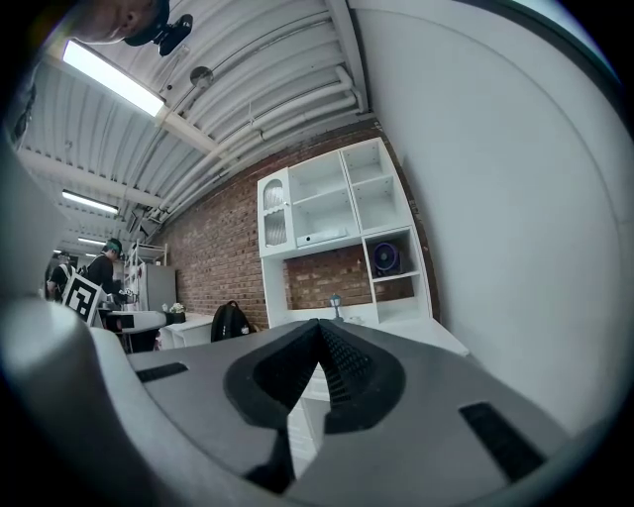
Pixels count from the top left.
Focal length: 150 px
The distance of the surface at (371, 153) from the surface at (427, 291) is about 1.040 m.
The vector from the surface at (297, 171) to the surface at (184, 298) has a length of 2.544 m.
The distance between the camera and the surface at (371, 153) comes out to 1.020 m.
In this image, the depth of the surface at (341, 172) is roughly 1.200 m.
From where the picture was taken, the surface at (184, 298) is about 1.856 m away.
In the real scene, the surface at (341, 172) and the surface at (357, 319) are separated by 1.140 m, point to point.
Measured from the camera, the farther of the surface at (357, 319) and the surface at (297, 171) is the surface at (297, 171).
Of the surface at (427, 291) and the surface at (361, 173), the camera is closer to the surface at (427, 291).
